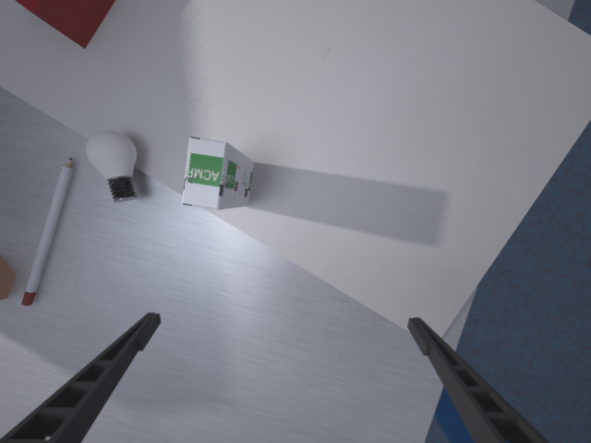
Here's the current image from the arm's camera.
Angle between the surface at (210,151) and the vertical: 90 deg
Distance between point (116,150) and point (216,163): 0.10 m
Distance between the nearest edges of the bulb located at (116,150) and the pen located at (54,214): 0.03 m
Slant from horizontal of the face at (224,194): 89 deg
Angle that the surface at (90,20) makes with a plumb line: 0 deg
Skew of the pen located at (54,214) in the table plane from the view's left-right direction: 69 deg
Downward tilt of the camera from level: 85 deg
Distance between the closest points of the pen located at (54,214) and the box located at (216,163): 0.13 m
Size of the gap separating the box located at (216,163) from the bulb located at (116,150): 0.06 m
